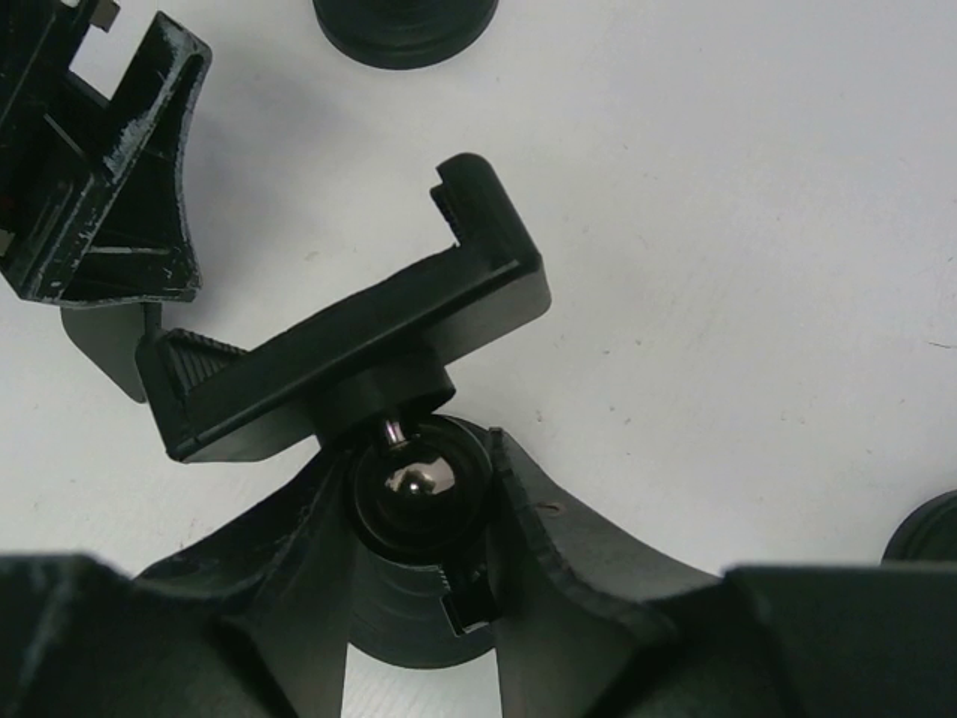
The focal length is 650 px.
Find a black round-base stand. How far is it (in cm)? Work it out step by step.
Pixel: (392, 33)
Edges: (326, 35), (479, 35)
Span in pixels = 479 - 326 = 153 px
Actual span ≈ 9.1 cm
Depth = focal length * actual span / span in pixels = 650 * 9.1 / 153 = 38.7 cm
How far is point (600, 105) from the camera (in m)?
0.37
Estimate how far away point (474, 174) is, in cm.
11.1
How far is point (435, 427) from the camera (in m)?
0.12
